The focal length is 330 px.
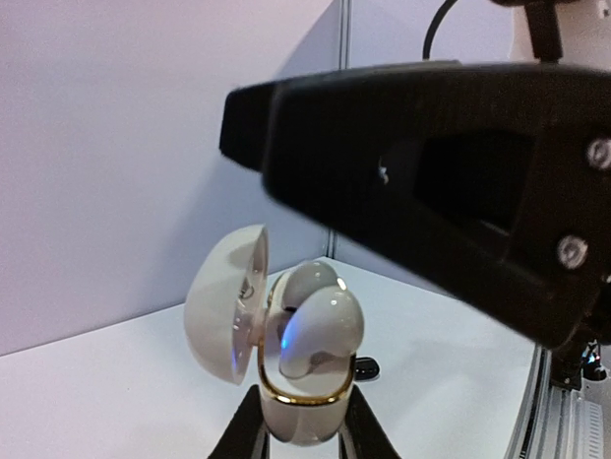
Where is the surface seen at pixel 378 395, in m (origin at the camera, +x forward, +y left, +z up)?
(0.484, -0.117, -0.265)

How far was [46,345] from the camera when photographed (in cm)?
48.7

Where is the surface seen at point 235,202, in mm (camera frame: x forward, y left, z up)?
(804, 170, 66)

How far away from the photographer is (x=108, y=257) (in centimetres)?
58.0

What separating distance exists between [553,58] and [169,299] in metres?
0.776

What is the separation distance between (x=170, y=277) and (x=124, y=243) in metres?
0.142

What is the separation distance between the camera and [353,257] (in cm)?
109.3

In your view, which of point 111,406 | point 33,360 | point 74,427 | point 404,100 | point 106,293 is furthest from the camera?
point 106,293

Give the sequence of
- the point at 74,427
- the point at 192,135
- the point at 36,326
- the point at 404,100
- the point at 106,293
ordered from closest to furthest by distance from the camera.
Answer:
1. the point at 404,100
2. the point at 74,427
3. the point at 36,326
4. the point at 106,293
5. the point at 192,135

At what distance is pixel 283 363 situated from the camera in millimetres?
66

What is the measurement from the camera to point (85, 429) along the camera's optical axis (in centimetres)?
33.9

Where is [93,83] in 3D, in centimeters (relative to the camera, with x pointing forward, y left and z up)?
(47.8, 37.8, 26.0)

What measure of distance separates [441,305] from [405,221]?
83.7 cm

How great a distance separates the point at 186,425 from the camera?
39.4cm

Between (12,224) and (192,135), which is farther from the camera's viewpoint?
(192,135)

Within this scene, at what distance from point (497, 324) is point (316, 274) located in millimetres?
794

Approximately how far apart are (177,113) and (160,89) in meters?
0.064

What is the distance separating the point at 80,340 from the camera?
53.0cm

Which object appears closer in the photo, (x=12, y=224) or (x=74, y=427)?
(x=74, y=427)

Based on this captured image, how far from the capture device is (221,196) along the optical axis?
769mm

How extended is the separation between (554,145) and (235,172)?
0.774 meters

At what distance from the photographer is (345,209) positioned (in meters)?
0.053

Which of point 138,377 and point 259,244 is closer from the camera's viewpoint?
point 259,244
